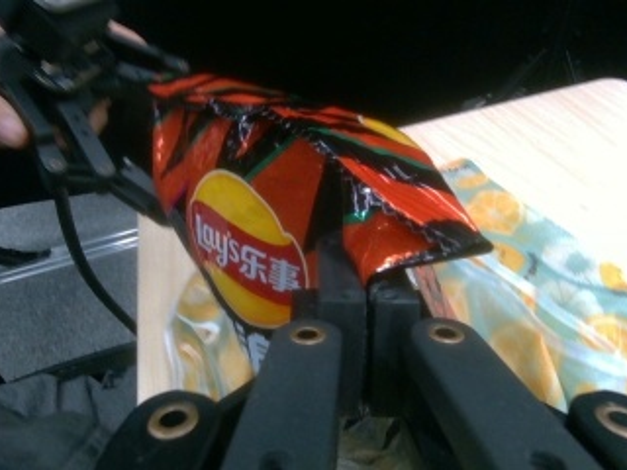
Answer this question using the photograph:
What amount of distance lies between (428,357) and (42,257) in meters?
1.410

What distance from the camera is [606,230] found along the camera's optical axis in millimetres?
353

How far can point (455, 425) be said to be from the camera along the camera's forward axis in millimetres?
55

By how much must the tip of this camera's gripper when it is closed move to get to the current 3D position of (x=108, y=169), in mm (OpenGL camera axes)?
(-115, 41, -108)

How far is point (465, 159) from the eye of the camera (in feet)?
1.373

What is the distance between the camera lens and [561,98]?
0.499 meters

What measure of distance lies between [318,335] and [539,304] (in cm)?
24.7

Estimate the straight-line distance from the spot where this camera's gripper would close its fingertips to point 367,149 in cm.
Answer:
3.0

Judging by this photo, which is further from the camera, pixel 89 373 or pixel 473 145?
pixel 473 145

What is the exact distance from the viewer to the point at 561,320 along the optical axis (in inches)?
10.18

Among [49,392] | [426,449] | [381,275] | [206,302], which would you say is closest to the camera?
[426,449]

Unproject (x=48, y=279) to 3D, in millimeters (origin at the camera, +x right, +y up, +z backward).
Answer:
(-741, -123, -1177)

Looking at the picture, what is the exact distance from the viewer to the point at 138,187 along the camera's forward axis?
0.223 metres

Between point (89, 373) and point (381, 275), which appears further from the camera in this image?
point (89, 373)

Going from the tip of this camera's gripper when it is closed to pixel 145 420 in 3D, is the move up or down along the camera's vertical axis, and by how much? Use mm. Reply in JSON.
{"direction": "down", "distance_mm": 18}

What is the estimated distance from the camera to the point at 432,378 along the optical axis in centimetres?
6.3

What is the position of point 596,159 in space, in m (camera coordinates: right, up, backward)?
(0.278, 0.074, -0.417)

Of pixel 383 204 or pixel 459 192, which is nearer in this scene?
pixel 383 204

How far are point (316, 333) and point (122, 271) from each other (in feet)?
3.957

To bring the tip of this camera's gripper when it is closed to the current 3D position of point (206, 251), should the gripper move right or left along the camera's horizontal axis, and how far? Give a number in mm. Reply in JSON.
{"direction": "left", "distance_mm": 48}

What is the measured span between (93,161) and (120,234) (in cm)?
113.6

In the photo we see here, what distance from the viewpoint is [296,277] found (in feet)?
0.397

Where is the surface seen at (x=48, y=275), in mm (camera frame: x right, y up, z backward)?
(-745, -113, -1185)

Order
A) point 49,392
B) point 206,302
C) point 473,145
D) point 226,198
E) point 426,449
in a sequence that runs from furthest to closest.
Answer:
point 473,145, point 49,392, point 206,302, point 226,198, point 426,449

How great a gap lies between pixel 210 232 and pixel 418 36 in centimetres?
112.0

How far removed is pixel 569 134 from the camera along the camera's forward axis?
45.2 cm

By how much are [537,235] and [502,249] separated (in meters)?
0.031
